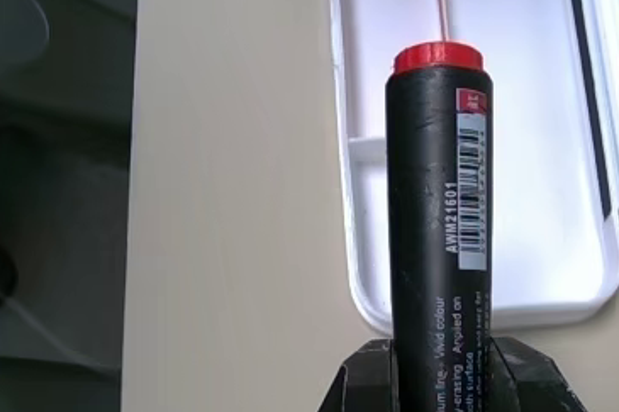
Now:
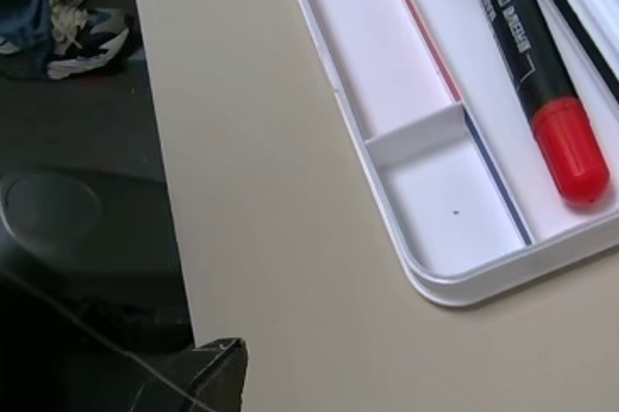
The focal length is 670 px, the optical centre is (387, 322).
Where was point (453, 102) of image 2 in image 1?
hidden
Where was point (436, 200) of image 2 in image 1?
hidden
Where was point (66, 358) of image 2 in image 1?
out of view
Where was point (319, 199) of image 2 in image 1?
[288, 178]
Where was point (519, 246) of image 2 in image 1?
hidden
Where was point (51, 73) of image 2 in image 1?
out of view
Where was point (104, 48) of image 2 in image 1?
out of view
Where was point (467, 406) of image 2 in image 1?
out of view
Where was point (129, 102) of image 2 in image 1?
out of view
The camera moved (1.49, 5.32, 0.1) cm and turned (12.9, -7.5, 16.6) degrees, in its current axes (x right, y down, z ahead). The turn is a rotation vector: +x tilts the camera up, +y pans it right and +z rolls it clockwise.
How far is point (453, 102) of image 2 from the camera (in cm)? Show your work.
Same point in image 1: hidden, so can't triangulate
Depth by eye: about 22.3 cm
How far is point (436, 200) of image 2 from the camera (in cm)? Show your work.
Same point in image 1: hidden, so can't triangulate
Depth by eye: about 22.1 cm
